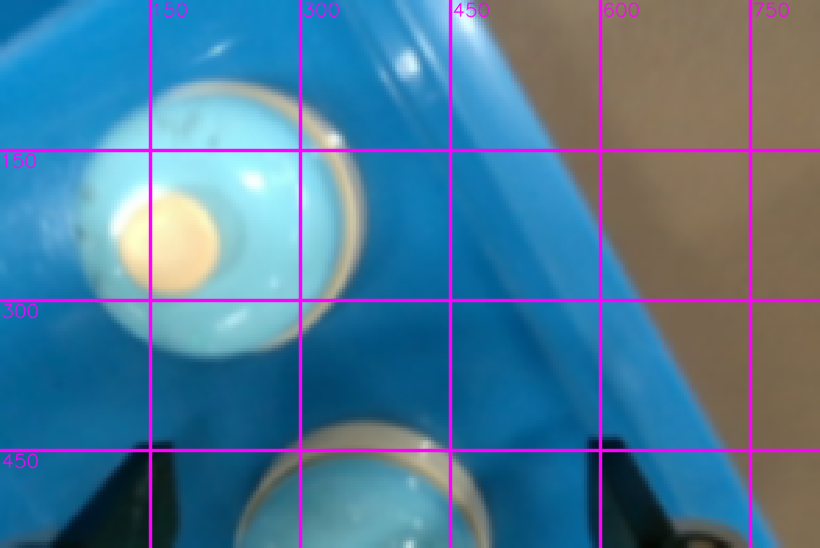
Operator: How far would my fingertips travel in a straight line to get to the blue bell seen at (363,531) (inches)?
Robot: Approximately 0.7 inches.
